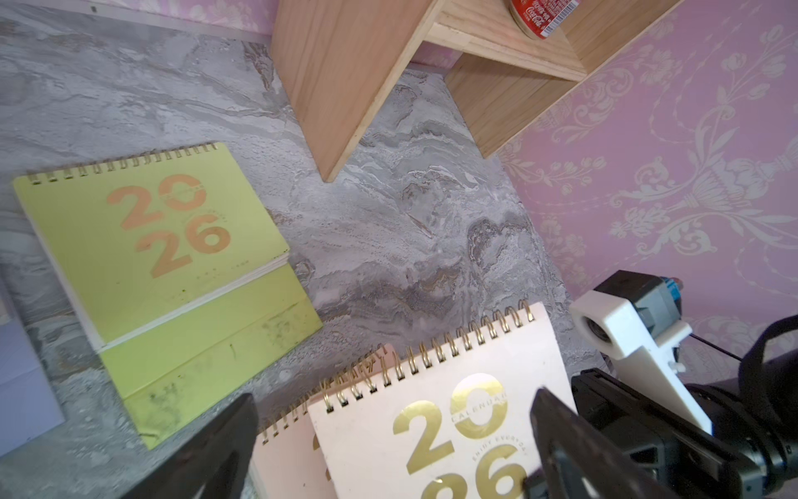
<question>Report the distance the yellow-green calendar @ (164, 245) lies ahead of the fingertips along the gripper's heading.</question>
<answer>Around 15.5 cm forward.</answer>
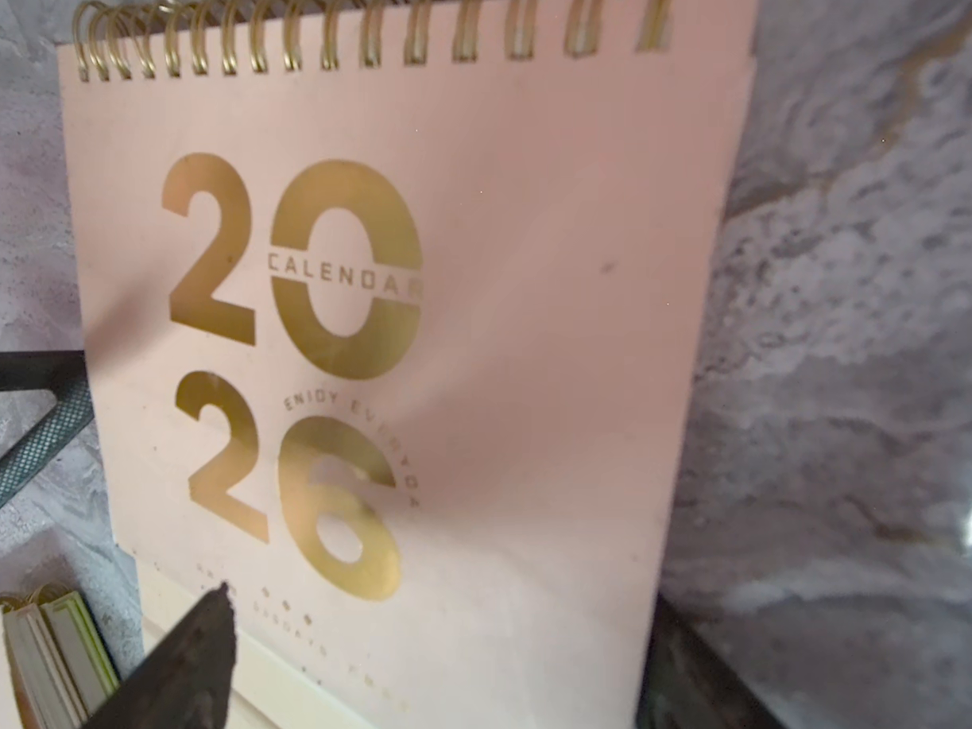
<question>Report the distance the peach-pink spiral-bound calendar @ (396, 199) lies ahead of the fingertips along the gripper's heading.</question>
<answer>Around 2.7 cm forward.</answer>
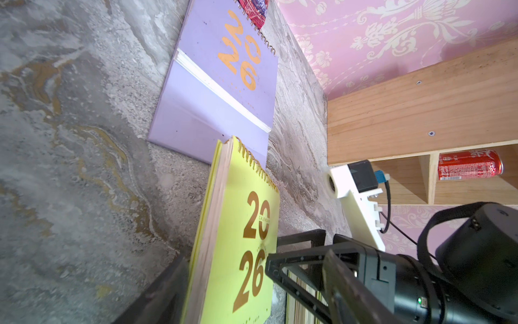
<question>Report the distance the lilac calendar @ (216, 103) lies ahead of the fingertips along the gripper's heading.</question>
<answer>Around 14.5 cm forward.</answer>
